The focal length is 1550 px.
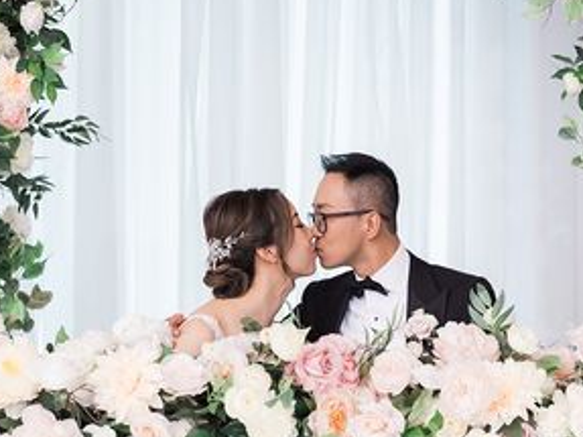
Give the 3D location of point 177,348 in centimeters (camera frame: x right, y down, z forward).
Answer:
(-22, 26, 311)

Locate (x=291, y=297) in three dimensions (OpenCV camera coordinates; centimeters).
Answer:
(0, 20, 405)

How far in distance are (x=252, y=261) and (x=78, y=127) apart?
19.6 inches

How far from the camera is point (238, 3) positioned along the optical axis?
3.81m

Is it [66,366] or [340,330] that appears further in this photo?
[340,330]

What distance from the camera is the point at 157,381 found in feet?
8.01

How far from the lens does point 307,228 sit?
3.61m

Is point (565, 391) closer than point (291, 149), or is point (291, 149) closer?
point (565, 391)

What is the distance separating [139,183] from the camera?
3.81 metres

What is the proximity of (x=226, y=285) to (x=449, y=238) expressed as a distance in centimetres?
62

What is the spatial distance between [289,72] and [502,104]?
539mm

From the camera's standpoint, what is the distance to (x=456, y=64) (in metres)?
3.83

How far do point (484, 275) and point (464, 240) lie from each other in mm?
102

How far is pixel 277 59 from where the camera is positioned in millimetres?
3791

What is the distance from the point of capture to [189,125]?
3.79 meters

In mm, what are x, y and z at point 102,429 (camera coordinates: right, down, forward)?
(-286, 319, 2390)

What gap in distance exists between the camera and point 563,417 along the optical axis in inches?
96.4

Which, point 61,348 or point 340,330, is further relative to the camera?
point 340,330

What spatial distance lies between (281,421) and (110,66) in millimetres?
1605

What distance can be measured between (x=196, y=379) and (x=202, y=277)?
1403 mm

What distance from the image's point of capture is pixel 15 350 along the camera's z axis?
96.8 inches
